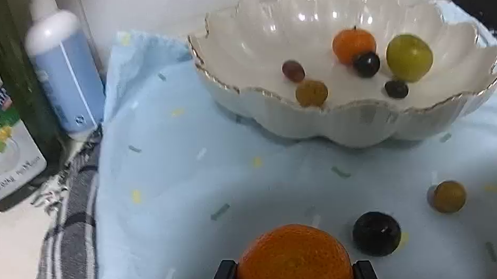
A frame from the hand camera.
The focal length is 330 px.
Input: If this photo were printed on thin paper and viewed from the printed side, on which side would the green fruit near x=408, y=54 be: left or right?
Output: right
Input: Assuming they are the same real size, which would fill more of this camera's frame, the large orange near x=294, y=273 or the green fruit near x=408, y=54?
Output: the large orange
Input: Were the two exactly the same model, which would appear bigger in this gripper's view, the green fruit near x=408, y=54 or the dark berry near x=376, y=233?
Output: the dark berry
Input: A list sorted from nearest to farthest from the camera puts the dark berry before the large orange near x=294, y=273. Is that order correct or wrong?
Output: wrong
Input: Which direction, left or right, in the image should the large orange near x=294, y=273 be carried to place it onto the dark berry?
Output: right
Input: Sweeping your eyes across this photo in one direction, from which side, left or right, should you start so that the green fruit near x=408, y=54 is seen before the large orange near x=294, y=273?
Output: right
